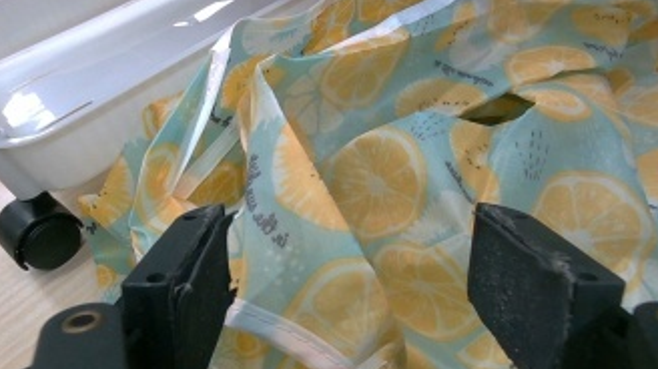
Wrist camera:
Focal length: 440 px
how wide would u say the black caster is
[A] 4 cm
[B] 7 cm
A
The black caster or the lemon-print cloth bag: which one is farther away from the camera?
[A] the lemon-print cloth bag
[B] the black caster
B
